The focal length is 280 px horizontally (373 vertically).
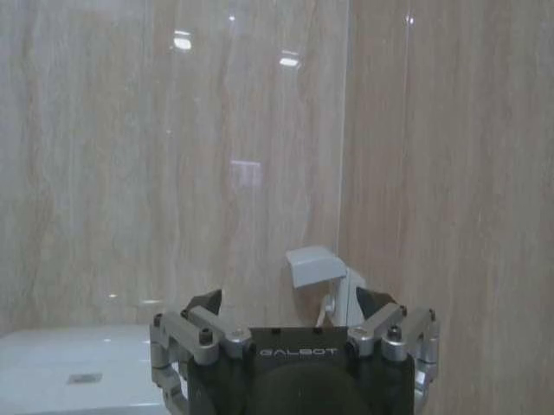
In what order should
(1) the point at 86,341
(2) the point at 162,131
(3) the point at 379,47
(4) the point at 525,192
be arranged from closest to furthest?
1. (4) the point at 525,192
2. (1) the point at 86,341
3. (3) the point at 379,47
4. (2) the point at 162,131

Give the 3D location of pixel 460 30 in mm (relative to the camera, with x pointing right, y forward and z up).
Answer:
(216, 338, 163)

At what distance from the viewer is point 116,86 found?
23.20 inches

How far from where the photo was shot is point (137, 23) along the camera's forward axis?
0.589 m

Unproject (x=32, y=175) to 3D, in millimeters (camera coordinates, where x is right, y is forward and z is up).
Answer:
(-505, 569, 54)

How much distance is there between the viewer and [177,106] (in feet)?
2.006

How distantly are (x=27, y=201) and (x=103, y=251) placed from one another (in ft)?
0.521

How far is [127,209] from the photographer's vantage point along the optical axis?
1.988 ft

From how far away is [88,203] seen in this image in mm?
592

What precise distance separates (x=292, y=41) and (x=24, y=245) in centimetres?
64.9

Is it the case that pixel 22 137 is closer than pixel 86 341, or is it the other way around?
pixel 86 341

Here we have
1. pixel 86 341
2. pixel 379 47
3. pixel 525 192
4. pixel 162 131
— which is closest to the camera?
pixel 525 192

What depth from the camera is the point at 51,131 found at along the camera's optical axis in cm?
57.2

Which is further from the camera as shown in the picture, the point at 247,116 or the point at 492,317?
the point at 247,116

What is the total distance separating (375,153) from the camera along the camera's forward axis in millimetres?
520

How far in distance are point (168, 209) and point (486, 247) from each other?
56.6 cm

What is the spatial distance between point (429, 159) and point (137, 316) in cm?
61.0

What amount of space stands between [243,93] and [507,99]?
1.584 feet

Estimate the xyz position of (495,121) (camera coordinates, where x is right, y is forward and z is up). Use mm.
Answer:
(219, 288, 69)

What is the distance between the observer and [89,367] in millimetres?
402

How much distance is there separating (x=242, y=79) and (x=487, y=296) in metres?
0.537

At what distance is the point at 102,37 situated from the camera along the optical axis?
0.579 m

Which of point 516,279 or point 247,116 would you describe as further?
point 247,116
